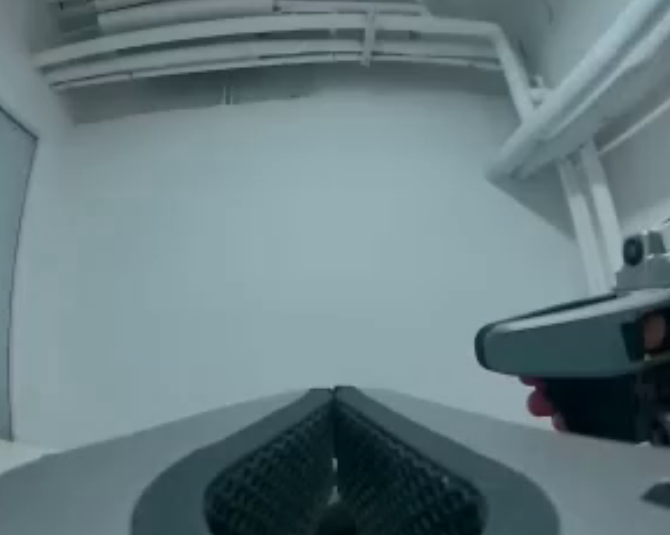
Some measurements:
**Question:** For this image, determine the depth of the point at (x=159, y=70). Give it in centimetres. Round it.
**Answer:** It's 165 cm away.

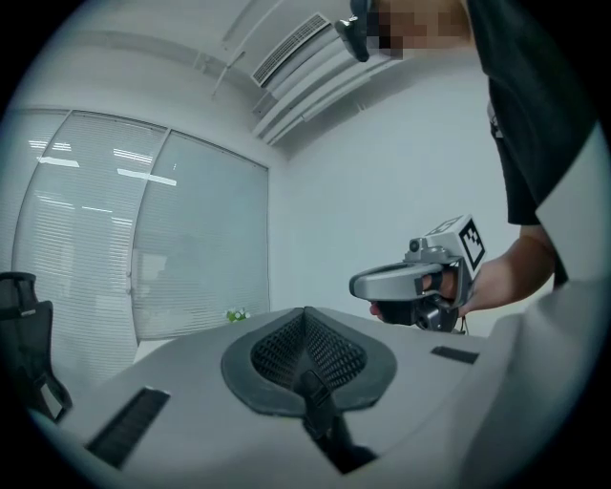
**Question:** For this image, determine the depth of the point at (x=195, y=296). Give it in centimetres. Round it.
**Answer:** It's 85 cm away.

